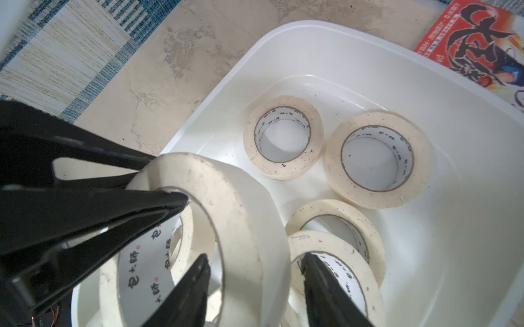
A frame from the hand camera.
To reach the comic book, which way would the removed roll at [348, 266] need to slide across the image, right or left?
right
Relative to where the removed roll is, is the comic book farther from the lens or closer to it?
farther
What vertical direction in the picture is the removed roll from the comic book, up or down?
down
